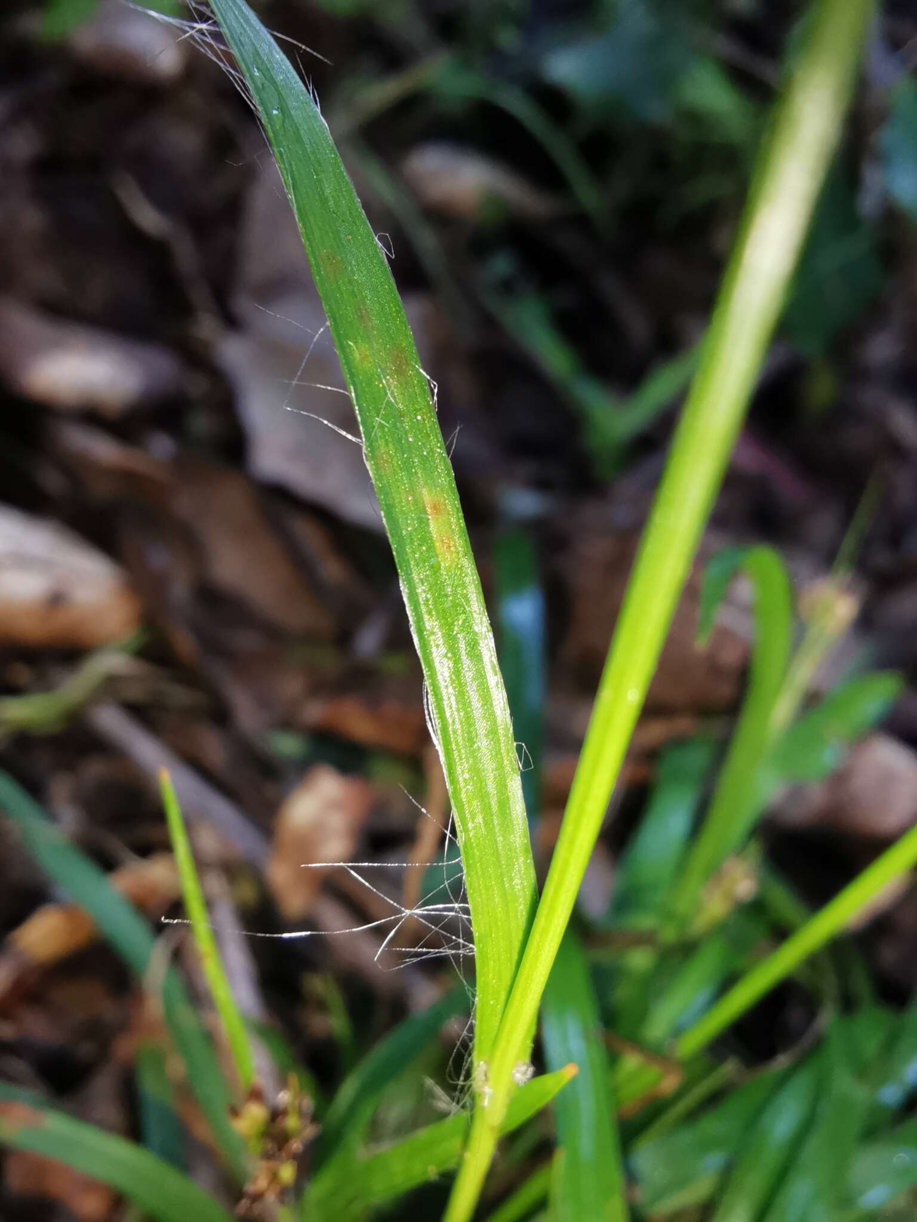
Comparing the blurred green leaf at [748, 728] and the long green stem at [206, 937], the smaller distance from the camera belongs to the long green stem.
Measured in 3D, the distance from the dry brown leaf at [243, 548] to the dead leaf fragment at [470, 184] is 0.107 m.
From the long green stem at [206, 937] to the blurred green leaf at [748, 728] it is 0.078 m.
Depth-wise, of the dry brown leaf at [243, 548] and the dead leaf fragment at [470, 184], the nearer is the dry brown leaf.
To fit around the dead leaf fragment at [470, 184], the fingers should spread 0.015 m.
